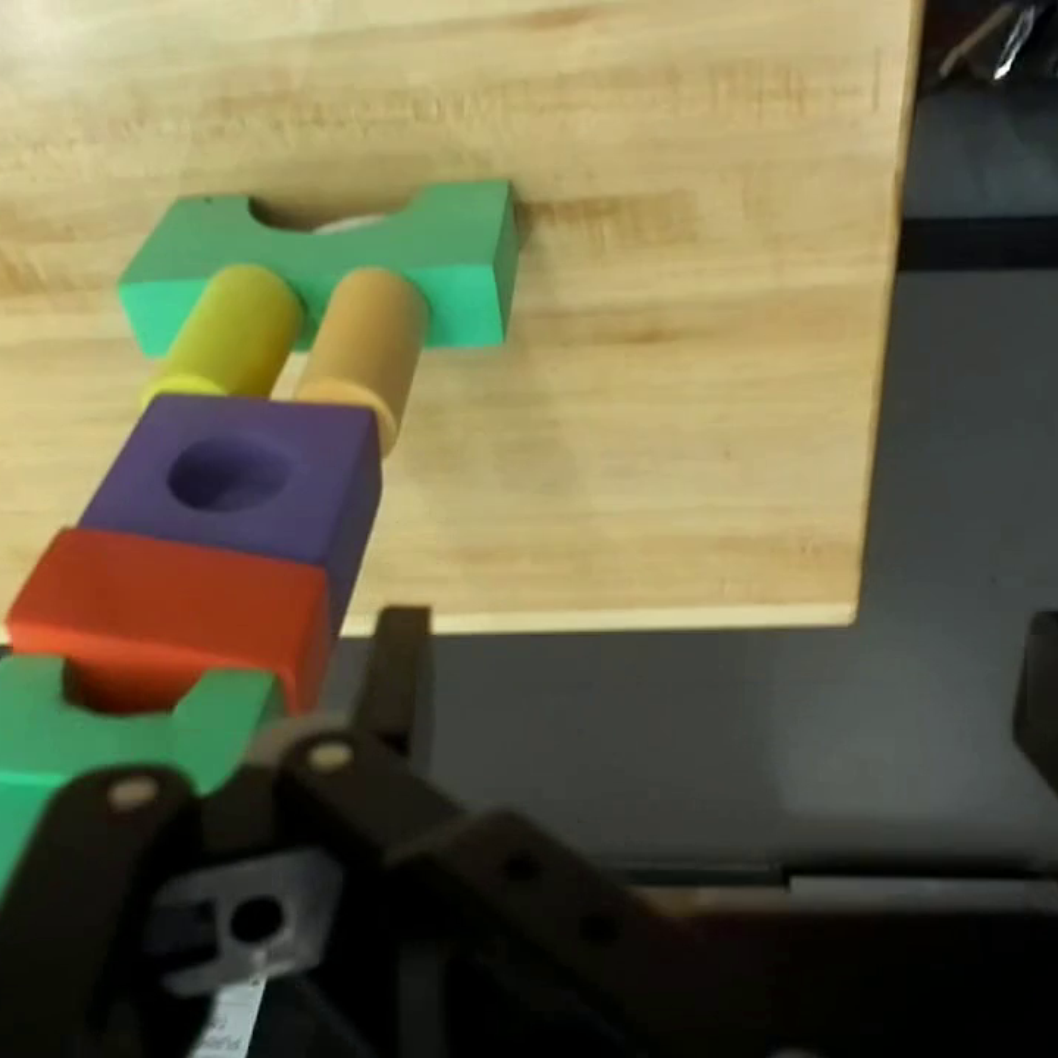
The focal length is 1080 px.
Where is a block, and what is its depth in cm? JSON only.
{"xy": [155, 612], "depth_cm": 28.4}
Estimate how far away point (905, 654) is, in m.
2.215
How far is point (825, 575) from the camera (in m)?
0.632
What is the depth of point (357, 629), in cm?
69.9
